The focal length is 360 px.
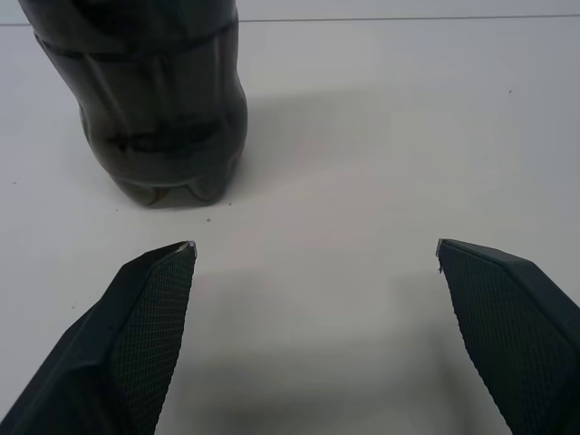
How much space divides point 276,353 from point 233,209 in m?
0.06

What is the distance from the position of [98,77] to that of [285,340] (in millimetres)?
88

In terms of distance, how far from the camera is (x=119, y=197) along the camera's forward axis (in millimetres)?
140

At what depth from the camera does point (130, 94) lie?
98mm

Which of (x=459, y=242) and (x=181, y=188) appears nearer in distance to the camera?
(x=459, y=242)

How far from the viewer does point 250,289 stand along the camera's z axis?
112 mm

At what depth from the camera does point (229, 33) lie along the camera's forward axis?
0.10 metres

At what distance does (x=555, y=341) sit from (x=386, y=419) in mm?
48

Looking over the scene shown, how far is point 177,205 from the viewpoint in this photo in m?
0.14

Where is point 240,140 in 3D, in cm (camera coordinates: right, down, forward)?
(-1.9, -3.0, 13.6)

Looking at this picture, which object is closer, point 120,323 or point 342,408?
point 120,323

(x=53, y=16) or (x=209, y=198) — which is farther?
(x=209, y=198)

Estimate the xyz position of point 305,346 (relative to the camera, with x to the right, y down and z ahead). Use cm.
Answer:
(0.5, 3.7, 10.4)

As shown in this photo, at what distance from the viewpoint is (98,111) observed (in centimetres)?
10.4

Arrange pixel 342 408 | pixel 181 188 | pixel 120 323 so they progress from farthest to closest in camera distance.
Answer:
pixel 181 188
pixel 342 408
pixel 120 323

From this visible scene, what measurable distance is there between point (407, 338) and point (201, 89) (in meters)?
0.09

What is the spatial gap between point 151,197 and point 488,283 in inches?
4.51

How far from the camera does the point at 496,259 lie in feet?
0.25

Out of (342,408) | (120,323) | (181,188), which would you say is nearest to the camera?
(120,323)

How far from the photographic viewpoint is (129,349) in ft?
0.20

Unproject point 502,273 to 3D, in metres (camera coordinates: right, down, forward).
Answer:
(0.044, 0.011, 0.073)

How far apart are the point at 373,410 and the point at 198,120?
3.85 inches

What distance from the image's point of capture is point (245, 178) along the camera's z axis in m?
0.15
